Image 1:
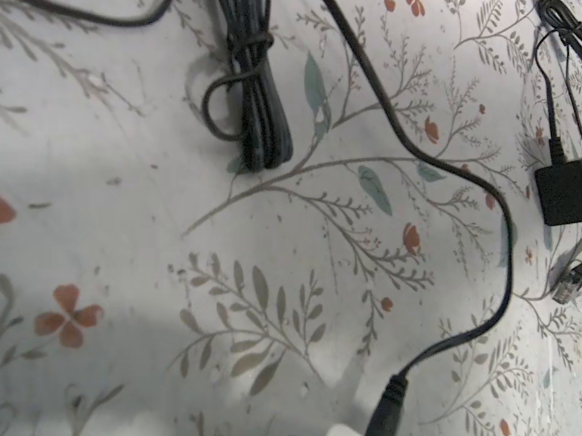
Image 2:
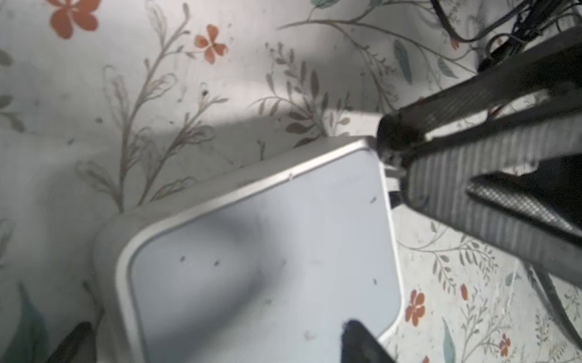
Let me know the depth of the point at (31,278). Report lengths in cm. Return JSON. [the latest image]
{"answer_cm": 9.0}

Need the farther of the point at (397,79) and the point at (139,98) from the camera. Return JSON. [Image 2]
{"answer": "point at (397,79)"}

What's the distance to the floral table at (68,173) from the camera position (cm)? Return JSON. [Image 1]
{"answer_cm": 9.2}

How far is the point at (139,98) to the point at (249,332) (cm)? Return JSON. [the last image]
{"answer_cm": 7.1}

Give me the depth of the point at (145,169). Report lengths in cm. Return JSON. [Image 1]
{"answer_cm": 10.4}

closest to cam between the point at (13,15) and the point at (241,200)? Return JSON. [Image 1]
{"answer": "point at (13,15)"}

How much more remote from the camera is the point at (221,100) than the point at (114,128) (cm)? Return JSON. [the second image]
{"answer_cm": 2.5}

